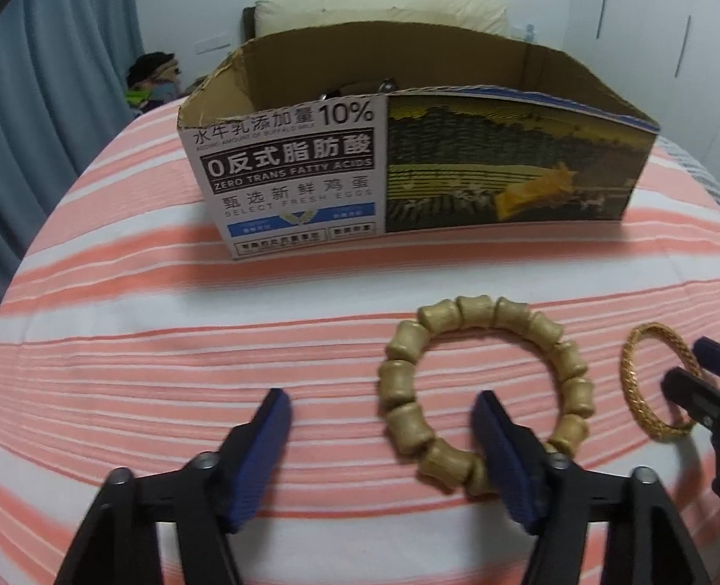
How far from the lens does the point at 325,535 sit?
8.7cm

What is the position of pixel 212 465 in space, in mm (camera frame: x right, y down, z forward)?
(-39, 43, 68)

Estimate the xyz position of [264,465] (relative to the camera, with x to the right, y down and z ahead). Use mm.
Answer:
(-29, 51, 83)

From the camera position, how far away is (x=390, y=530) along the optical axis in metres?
0.09

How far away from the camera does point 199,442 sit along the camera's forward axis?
0.11m

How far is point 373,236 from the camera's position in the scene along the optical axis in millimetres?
173

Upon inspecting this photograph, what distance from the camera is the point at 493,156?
0.14 metres

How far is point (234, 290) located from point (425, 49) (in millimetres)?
274

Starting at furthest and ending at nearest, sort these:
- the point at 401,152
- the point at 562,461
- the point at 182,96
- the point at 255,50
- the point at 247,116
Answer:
the point at 182,96 > the point at 255,50 > the point at 401,152 > the point at 247,116 > the point at 562,461

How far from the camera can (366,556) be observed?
0.08 metres

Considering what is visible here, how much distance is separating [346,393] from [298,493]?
43 millimetres

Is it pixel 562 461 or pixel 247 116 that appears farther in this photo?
pixel 247 116

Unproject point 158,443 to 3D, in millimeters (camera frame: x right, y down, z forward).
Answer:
(-88, 62, 108)

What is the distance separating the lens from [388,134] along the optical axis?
0.411 feet

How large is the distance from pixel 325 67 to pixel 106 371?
292mm

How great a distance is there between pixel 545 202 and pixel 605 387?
0.364 feet

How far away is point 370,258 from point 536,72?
11.15 inches

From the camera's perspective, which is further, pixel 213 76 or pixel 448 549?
pixel 213 76

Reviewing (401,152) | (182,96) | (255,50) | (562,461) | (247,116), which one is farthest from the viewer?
(182,96)

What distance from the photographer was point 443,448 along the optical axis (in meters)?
0.10

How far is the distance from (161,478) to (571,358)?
0.499ft

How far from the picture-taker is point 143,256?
0.584ft

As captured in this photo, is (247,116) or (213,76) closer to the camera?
(247,116)
